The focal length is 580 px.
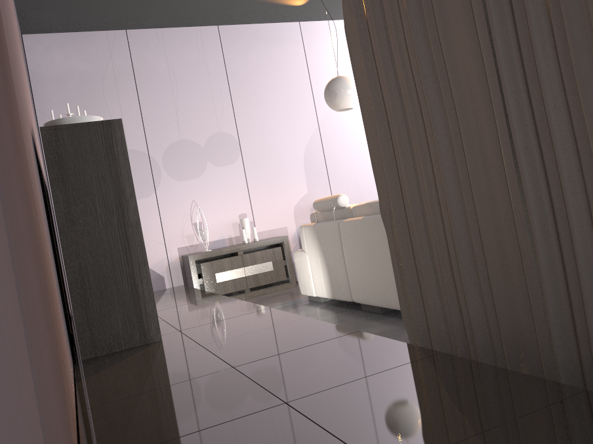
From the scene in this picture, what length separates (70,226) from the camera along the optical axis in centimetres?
267

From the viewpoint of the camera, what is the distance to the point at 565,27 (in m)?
1.28

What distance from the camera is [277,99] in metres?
6.66

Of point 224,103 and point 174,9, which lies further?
point 224,103

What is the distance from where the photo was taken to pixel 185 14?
19.5 feet

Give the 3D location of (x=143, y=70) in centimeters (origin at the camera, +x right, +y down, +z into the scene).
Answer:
(-161, -161, 613)

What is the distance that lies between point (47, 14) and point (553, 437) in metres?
5.61

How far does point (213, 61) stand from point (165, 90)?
2.10ft

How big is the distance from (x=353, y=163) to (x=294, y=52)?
1.49m

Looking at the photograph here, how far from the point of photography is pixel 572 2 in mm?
1255

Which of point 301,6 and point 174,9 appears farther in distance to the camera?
point 301,6

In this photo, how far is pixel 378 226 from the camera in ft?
12.0

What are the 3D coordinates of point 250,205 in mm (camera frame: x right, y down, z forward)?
(-508, -188, 6500)

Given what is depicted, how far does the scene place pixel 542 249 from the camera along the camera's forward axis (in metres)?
1.46

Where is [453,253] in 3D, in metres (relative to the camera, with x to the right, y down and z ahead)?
(0.49, 0.10, 1.81)

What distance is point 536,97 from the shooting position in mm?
1419

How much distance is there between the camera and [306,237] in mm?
4795

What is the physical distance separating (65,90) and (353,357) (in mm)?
5033

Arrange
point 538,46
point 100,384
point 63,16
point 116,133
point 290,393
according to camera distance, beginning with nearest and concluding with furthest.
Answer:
point 538,46 < point 290,393 < point 100,384 < point 116,133 < point 63,16

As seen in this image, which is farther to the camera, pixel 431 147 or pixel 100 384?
pixel 100 384

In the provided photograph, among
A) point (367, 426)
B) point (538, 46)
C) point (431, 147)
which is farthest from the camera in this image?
point (431, 147)

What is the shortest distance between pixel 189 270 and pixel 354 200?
2213mm

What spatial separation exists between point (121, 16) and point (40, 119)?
1293mm
